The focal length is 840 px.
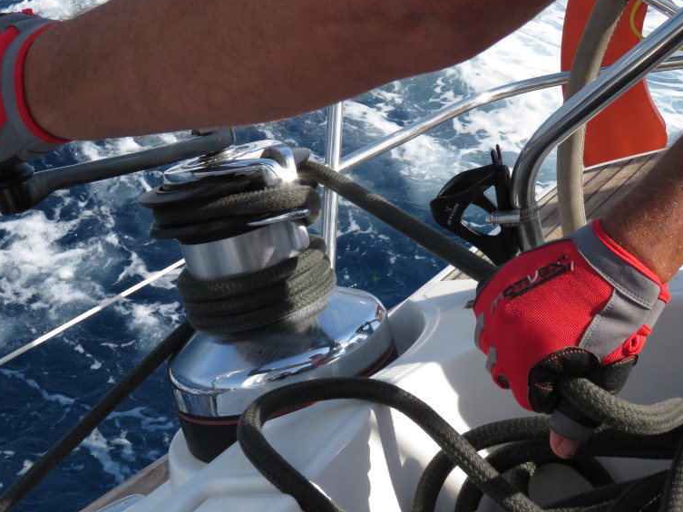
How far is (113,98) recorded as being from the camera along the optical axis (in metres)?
0.56

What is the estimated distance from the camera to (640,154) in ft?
10.0

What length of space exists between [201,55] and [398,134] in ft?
3.91

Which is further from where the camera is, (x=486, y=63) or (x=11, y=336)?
(x=486, y=63)

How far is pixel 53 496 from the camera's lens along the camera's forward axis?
3650 mm

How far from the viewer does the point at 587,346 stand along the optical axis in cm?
71

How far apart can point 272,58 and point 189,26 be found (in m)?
0.06

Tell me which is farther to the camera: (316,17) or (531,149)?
(531,149)

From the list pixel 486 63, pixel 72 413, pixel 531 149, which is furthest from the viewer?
pixel 486 63

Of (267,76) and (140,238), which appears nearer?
(267,76)

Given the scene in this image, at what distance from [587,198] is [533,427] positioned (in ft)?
7.26

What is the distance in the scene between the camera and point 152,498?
3.00 ft

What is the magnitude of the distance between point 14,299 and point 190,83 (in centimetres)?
463

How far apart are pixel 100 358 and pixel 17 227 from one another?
4.41ft

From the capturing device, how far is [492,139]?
648 centimetres

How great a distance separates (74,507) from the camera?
3.62 meters

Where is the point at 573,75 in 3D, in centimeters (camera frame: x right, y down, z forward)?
(31, -24, 111)

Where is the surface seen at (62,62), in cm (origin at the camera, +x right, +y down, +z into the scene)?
(-20, -14, 59)

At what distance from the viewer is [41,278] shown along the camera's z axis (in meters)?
4.92

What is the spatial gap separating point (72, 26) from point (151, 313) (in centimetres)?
417

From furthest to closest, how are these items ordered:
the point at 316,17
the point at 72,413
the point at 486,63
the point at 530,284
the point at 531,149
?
the point at 486,63, the point at 72,413, the point at 531,149, the point at 530,284, the point at 316,17

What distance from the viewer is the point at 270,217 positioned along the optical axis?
872 mm

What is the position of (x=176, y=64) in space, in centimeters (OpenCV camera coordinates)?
(-10, -12, 52)
